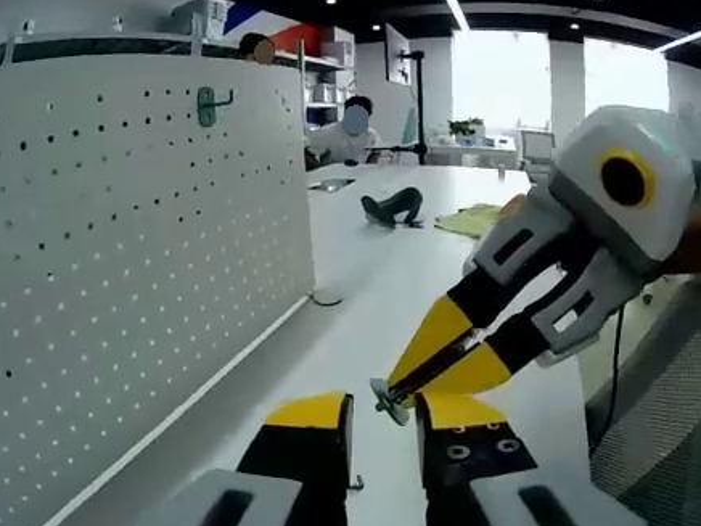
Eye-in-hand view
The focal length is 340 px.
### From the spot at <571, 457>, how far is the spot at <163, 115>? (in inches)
20.2 in

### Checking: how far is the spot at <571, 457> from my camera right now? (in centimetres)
23.7 cm

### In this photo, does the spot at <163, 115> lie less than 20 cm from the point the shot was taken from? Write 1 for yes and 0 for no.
0

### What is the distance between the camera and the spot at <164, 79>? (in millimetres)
258 mm

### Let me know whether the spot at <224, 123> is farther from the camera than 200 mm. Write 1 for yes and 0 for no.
1

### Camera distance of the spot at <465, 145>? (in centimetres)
325.3 cm

